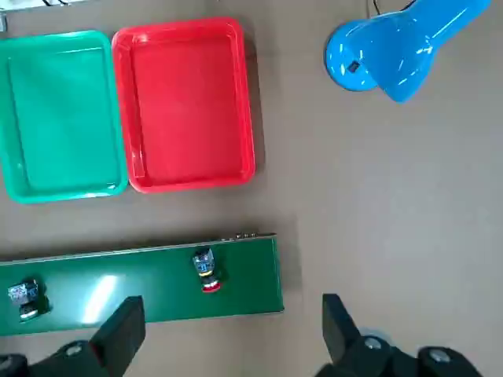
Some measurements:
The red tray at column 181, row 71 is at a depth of 25in.
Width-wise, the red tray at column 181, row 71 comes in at 10in.
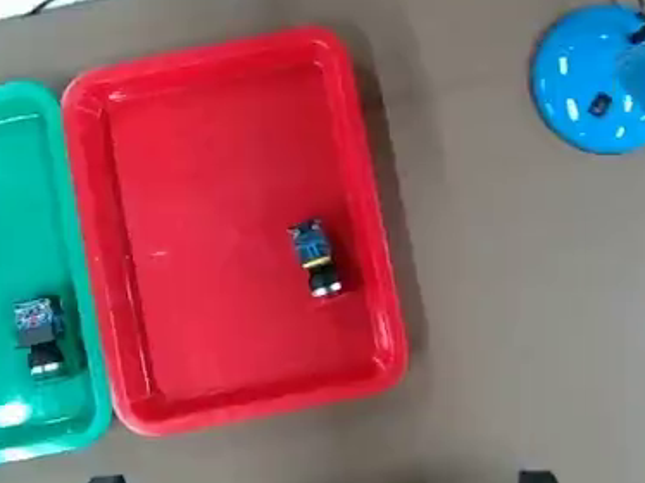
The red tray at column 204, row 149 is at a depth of 24in.
